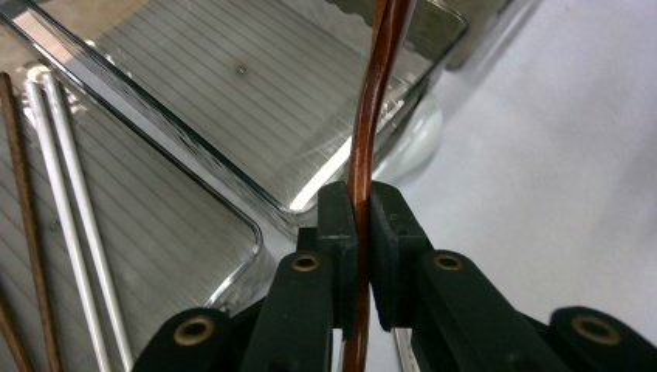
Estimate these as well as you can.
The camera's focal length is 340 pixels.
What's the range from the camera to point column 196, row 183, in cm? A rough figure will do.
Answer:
23 cm.
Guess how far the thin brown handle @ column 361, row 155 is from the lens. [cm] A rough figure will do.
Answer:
10 cm.
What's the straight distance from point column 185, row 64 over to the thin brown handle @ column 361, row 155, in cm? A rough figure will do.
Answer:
23 cm.
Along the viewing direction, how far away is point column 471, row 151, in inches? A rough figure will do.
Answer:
10 in.
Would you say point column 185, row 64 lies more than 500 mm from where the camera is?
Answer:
No.
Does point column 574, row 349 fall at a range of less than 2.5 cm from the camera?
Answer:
No.
